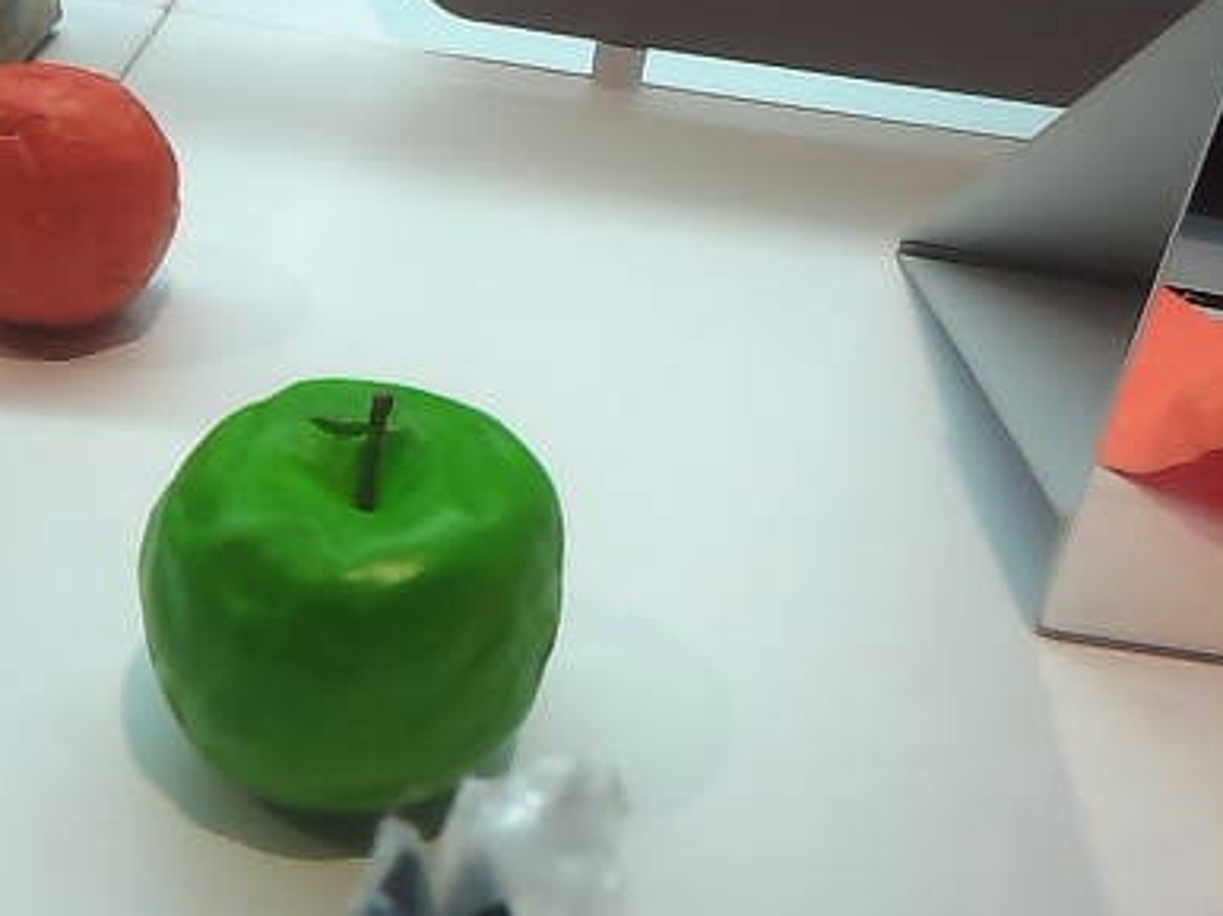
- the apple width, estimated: 7.7 centimeters
